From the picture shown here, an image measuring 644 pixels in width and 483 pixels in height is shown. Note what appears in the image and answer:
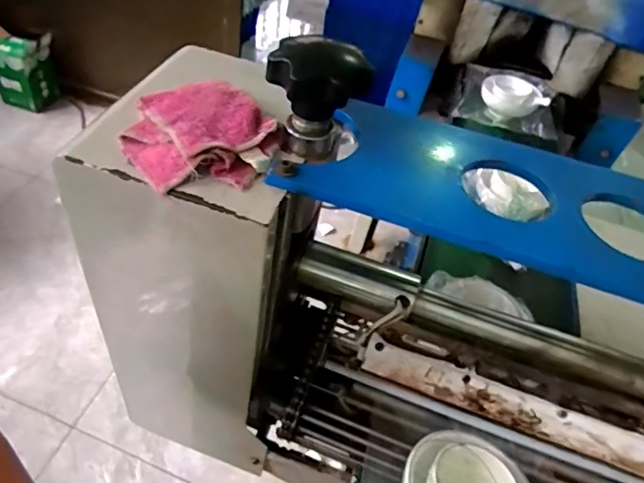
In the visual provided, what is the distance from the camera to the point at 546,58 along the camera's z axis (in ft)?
3.663

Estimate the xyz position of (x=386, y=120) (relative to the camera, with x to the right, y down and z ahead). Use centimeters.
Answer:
(5.6, -10.8, 43.9)

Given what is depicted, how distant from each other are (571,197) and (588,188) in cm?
1.7

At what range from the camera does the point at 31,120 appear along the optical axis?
2263 mm

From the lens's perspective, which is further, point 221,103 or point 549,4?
point 549,4

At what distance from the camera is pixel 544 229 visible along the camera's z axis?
14.12 inches

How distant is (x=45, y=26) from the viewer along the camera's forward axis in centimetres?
224.0

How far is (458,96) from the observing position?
40.27 inches

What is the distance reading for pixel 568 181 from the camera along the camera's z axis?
1.304ft

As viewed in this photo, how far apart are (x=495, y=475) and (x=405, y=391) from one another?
0.102 m

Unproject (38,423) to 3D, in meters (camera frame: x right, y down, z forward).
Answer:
(-0.778, 0.499, 1.260)

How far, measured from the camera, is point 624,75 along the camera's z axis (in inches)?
42.67

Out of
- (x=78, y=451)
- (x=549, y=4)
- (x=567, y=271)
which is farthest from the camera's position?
(x=78, y=451)

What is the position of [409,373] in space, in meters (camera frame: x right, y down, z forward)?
(0.083, 0.129, 0.485)

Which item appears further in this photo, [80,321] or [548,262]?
[80,321]

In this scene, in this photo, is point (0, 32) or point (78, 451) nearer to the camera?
point (78, 451)

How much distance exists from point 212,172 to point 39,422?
4.171 ft

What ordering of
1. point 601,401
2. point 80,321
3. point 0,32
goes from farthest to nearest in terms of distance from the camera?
point 0,32, point 80,321, point 601,401

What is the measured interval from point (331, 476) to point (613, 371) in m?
0.335

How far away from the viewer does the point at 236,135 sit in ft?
1.204

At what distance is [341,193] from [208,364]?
255mm

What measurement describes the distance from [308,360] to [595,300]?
431 mm

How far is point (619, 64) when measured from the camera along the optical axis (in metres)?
1.072
